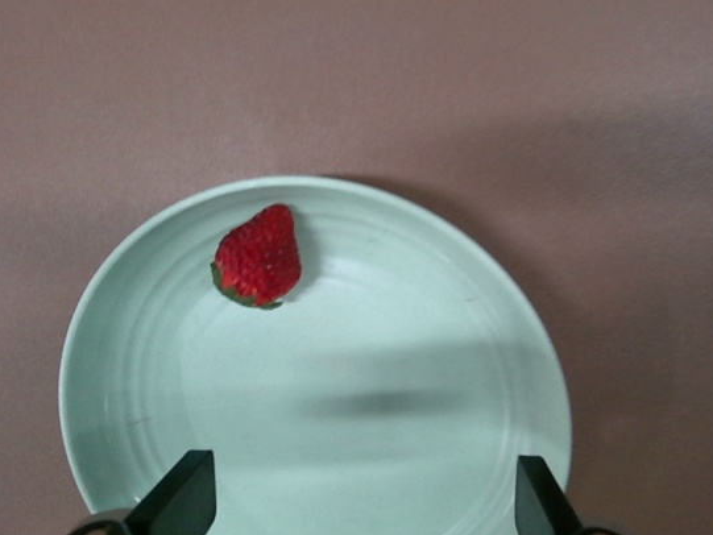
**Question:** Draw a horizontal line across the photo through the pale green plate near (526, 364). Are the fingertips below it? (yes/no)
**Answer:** Yes.

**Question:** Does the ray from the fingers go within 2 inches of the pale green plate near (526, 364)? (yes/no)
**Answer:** no

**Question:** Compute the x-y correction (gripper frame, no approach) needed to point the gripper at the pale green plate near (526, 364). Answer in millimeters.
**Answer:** Right: 57 millimeters and up: 33 millimeters.

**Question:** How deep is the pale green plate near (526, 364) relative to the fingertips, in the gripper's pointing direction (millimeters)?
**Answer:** Approximately 26 millimeters.

